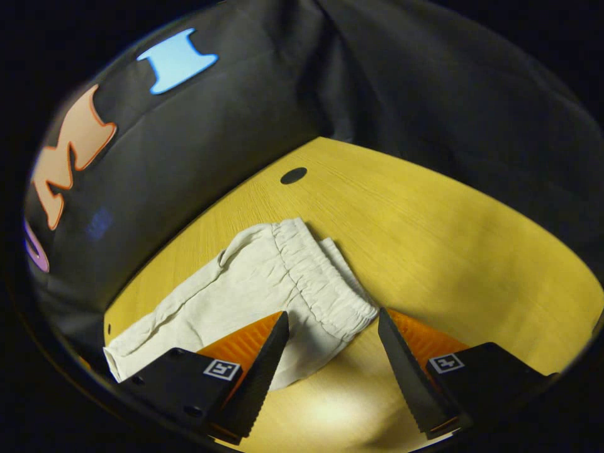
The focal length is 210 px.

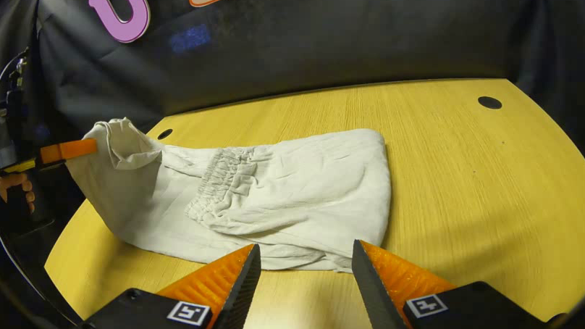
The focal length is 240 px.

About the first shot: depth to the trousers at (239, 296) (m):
0.21
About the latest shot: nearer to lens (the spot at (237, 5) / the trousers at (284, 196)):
trousers at (284, 196)
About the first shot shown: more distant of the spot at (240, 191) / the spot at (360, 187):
spot at (240, 191)
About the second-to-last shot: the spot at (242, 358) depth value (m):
0.08
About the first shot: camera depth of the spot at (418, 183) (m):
0.24
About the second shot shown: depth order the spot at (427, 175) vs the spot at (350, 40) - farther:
spot at (350, 40)
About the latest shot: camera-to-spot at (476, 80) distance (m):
0.43
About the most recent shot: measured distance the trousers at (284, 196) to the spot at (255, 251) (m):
0.15
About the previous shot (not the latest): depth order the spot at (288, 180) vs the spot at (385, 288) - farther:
spot at (288, 180)
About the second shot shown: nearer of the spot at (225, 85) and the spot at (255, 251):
spot at (255, 251)
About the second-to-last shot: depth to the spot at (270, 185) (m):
0.43
